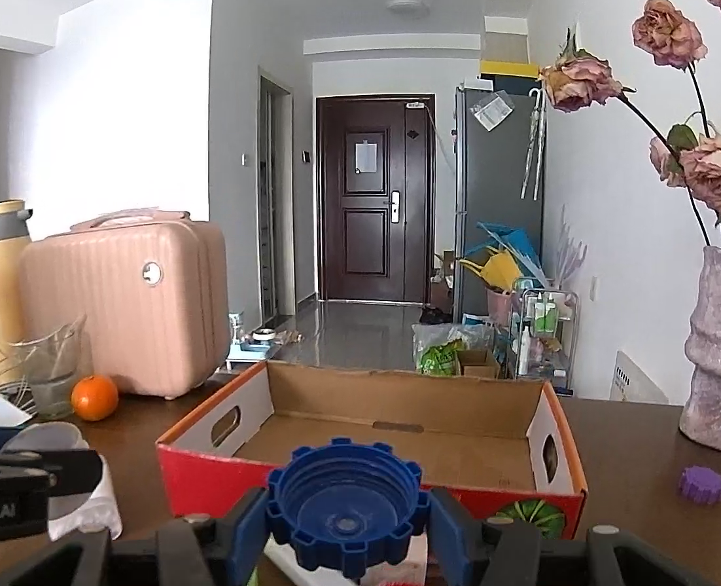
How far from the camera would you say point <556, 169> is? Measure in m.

2.56m.

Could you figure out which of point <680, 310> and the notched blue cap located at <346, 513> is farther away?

Point <680, 310>.

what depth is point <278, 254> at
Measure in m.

4.26m.

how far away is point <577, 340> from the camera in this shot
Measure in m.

1.98m.

